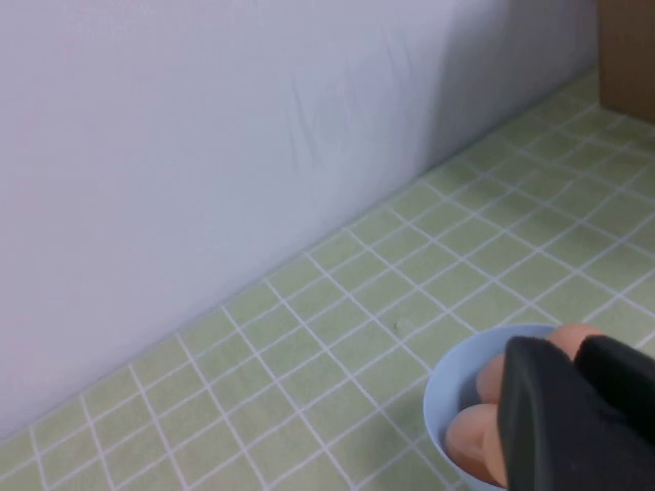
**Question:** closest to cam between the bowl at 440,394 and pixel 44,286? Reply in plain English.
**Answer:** Of the two, the bowl at 440,394 and pixel 44,286, the one nearest the camera is the bowl at 440,394.

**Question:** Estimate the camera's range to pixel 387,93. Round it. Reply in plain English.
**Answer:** The z-distance from the camera to pixel 387,93 is 0.62 m.

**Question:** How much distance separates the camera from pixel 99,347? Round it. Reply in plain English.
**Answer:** In camera coordinates, pixel 99,347 has a depth of 0.57 m.

